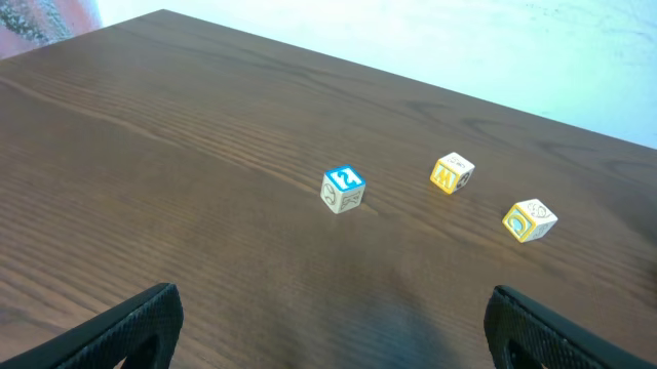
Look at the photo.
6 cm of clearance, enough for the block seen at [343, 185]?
Yes.
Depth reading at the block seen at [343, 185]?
30.3 cm from the camera.
